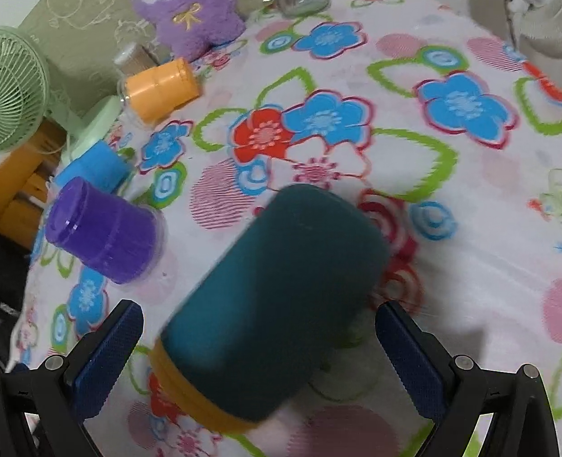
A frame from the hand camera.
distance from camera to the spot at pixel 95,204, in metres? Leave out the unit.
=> 0.158
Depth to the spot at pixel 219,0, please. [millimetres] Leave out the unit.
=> 294
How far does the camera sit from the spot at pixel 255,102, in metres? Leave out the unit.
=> 0.243
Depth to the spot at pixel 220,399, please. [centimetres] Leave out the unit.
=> 8.8
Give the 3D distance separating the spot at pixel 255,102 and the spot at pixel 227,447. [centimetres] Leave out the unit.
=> 27.4
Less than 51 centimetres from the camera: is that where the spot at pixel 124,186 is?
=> Yes
